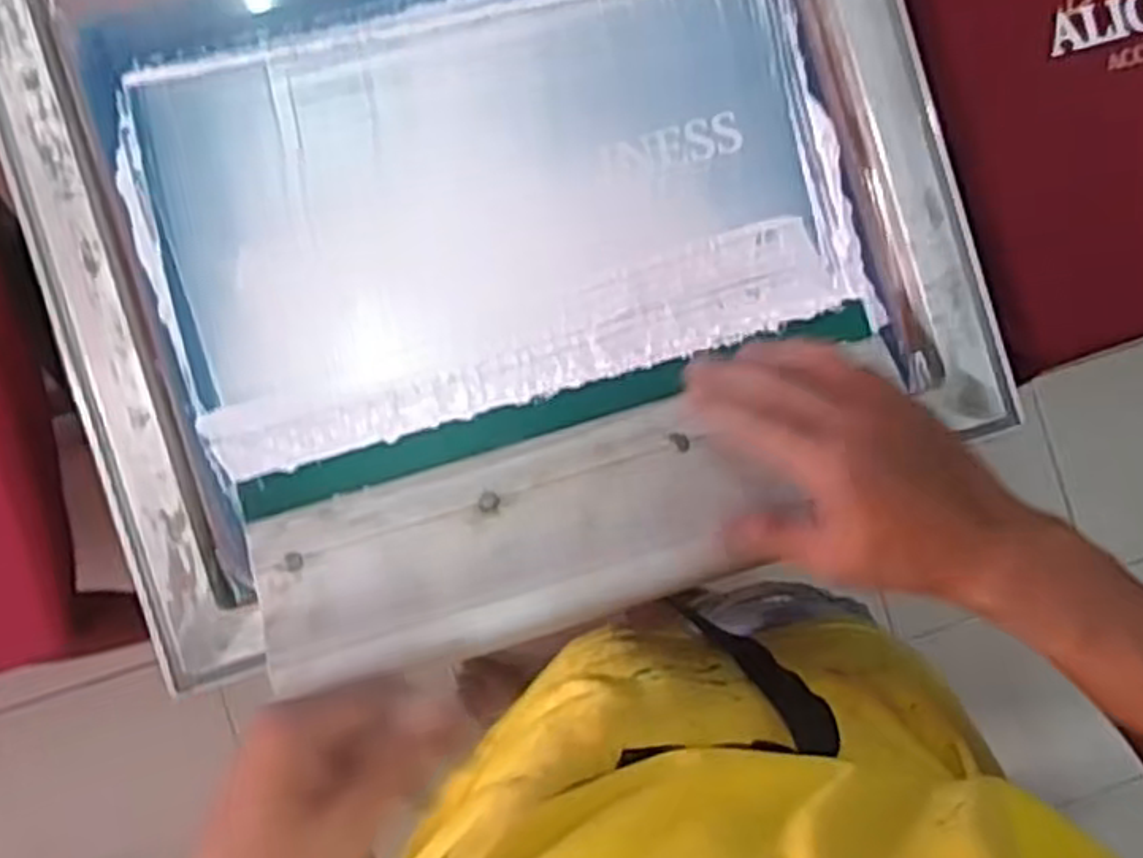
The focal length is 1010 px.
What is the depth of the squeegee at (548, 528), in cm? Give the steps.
Edges: (265, 651), (787, 491)
Actual size ≈ 27.8 cm
Size in the image = √((787 - 265)² + (651 - 491)²) = 546 px
Distance = focal length · actual size / size in the image = 1010 · 27.8 / 546 = 51.4 cm
